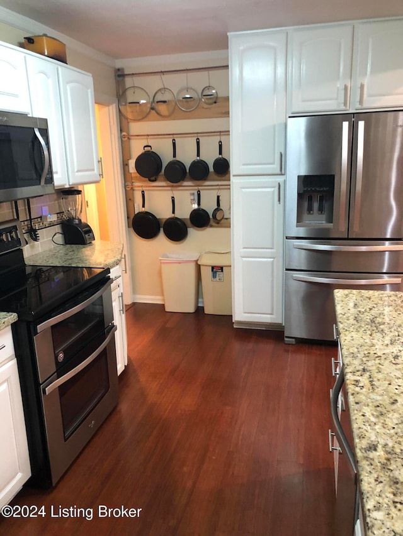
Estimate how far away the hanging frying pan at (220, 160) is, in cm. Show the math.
Endpoints: (221, 140), (220, 176)
Physical size ≈ 33.7 cm
Size in pixels = sqrt((221 - 220)^2 + (176 - 140)^2) = 36 px
Focal length ≈ 420 px
Distance = focal length * physical size / size in pixels = 420 * 33.7 / 36 = 393.2 cm
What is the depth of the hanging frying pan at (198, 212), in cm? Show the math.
Endpoints: (196, 192), (209, 224)
Physical size ≈ 34.1 cm
Size in pixels = sqrt((209 - 196)^2 + (224 - 192)^2) = 35 px
Distance = focal length * physical size / size in pixels = 420 * 34.1 / 35 = 409.2 cm
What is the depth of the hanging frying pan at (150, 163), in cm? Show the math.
Endpoints: (156, 153), (140, 177)
Physical size ≈ 27.7 cm
Size in pixels = sqrt((156 - 140)^2 + (177 - 153)^2) = 29 px
Distance = focal length * physical size / size in pixels = 420 * 27.7 / 29 = 401.2 cm
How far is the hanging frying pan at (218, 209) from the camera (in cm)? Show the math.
Endpoints: (220, 195), (213, 221)
Physical size ≈ 25.5 cm
Size in pixels = sqrt((220 - 213)^2 + (221 - 195)^2) = 27 px
Distance = focal length * physical size / size in pixels = 420 * 25.5 / 27 = 396.7 cm
